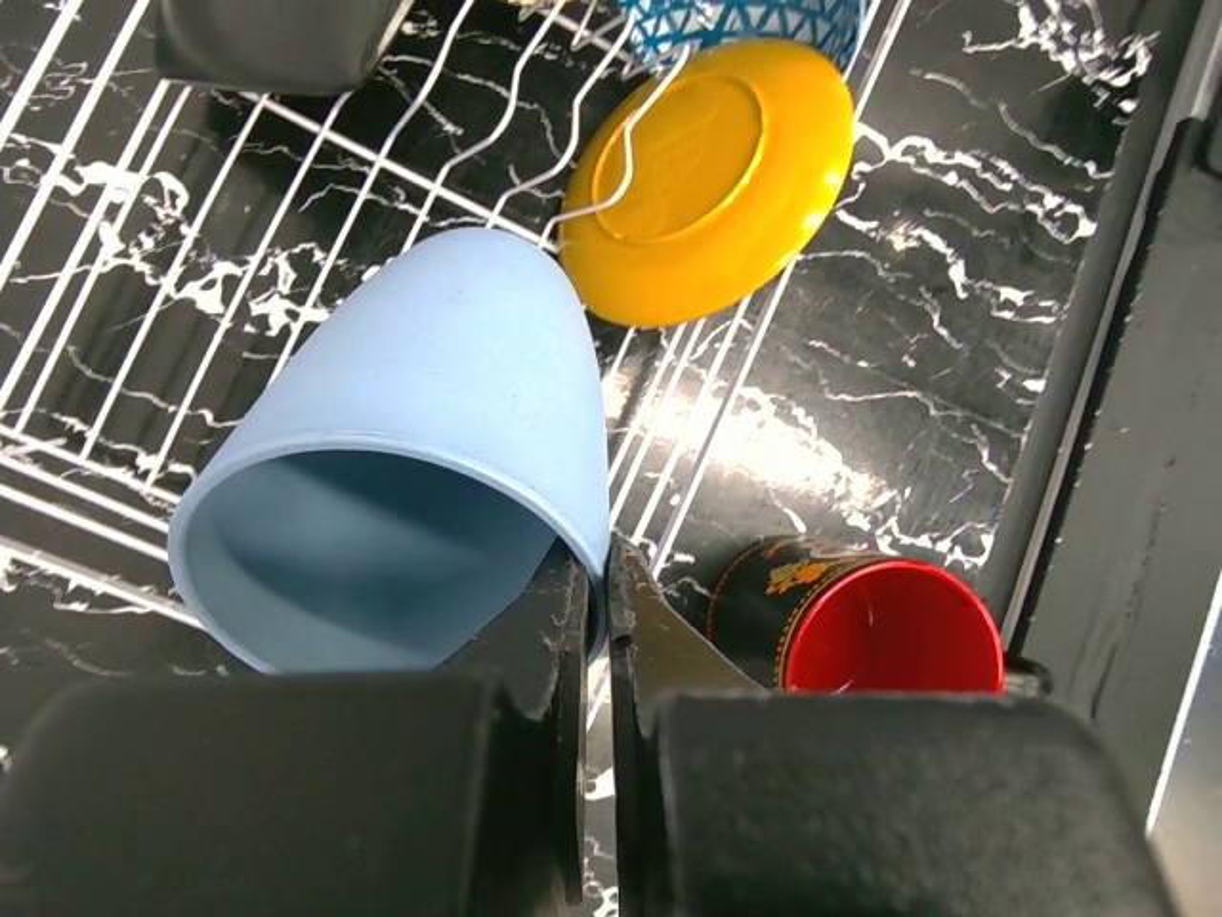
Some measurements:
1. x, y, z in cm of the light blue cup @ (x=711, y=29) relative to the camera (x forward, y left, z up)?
[34.2, -4.5, 20.2]
